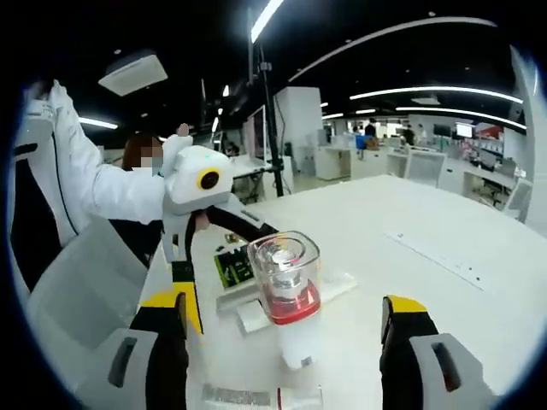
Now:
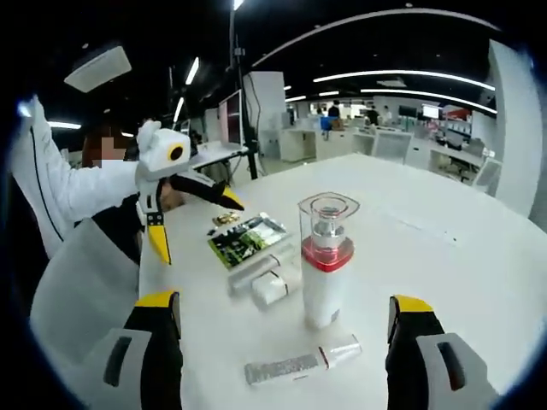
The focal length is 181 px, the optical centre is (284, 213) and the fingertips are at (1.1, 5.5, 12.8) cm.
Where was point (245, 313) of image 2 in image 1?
[228, 335]
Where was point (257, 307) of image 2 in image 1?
[240, 332]
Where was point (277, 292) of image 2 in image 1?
[261, 321]
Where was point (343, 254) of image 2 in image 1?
[306, 305]
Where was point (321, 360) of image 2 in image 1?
[275, 402]
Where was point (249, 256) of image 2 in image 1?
[248, 278]
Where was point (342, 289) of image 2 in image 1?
[310, 338]
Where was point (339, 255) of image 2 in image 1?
[302, 306]
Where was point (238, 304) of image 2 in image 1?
[224, 325]
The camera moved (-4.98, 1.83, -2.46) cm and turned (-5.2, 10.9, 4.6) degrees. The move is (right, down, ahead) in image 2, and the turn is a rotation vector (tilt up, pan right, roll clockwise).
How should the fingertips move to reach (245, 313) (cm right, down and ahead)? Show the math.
In image 1: (228, 335)
Lens distortion: too large to triangulate
Depth ≈ 22.3 cm
Right of the camera ≈ -5.5 cm
Down from the camera ≈ 14.1 cm
From the fingertips = (right, down, depth) - fingertips = (-5.5, 14.1, 22.3) - (1.1, 5.5, 12.8) = (-6.6, 8.6, 9.5) cm
Would the fingertips close on that exact spot? no
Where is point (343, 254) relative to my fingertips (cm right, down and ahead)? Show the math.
In image 1: (306, 305)
Lens distortion: small
Corrected for the turn = (306, 305) rotated by (5.2, -10.9, -4.6) degrees = (278, 284)
Disparity in x = 278 - 343 = -65 px
Pixels from centre = 278 - 284 = -6 px
Depth = (focal length * move right - pixels from centre * move ahead) / disparity = (181 * (-4.98) - (-6) * (-2.46)) / (-65) = (-901.38 - 14.76) / (-65) = -916.14 / (-65) = 14.1 cm
Right of the camera ≈ 4.8 cm
Down from the camera ≈ 3.4 cm
From the fingertips = (right, down, depth) - fingertips = (4.8, 3.4, 14.1) - (1.1, 5.5, 12.8) = (3.7, -2.1, 1.3) cm
Would the fingertips close on that exact spot? no
